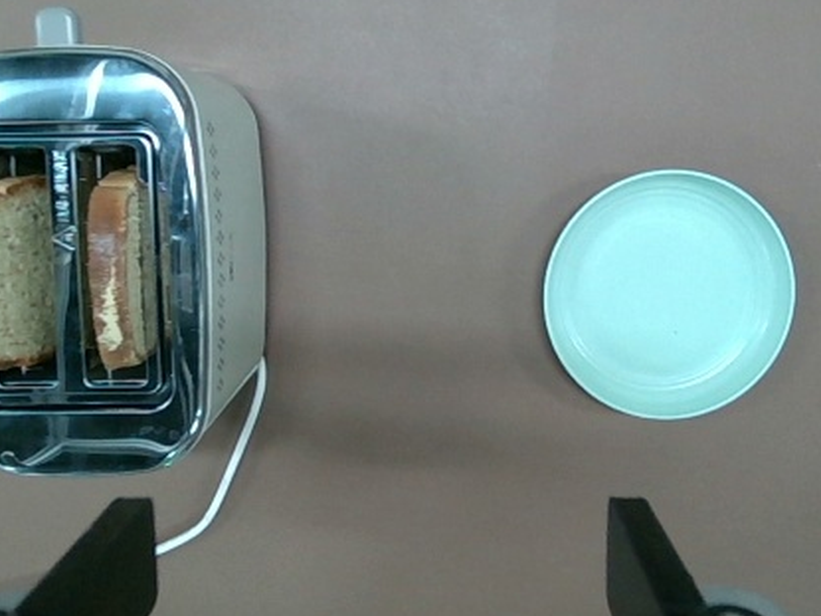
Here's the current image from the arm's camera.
[request] Say someone nudges the toaster straight toward the middle of the picture. Would it slide right or left?
[reply] right
[request] After a vertical flip (top swapped with bottom), which half of the image would the toaster be in, left or right?
[reply] left
